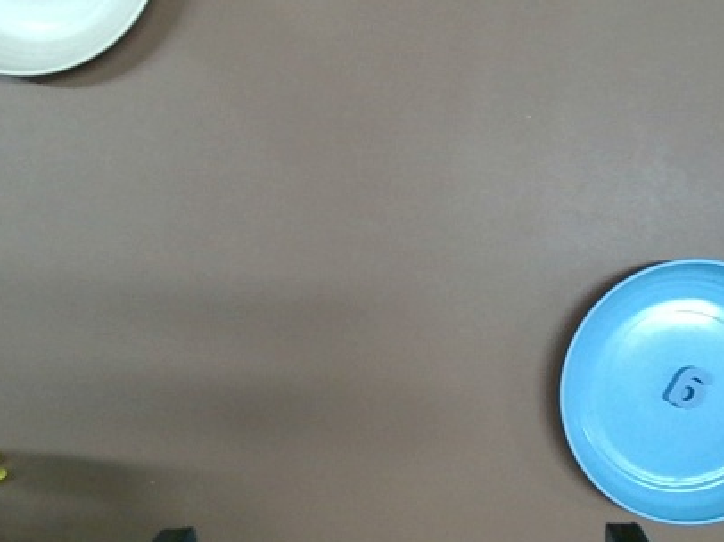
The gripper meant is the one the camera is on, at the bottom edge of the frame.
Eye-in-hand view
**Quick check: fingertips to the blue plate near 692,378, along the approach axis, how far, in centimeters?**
35.0 centimeters

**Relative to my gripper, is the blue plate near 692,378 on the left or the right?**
Right

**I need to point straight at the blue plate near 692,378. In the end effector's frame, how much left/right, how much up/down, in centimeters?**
Right 19.8 centimeters, down 5.3 centimeters

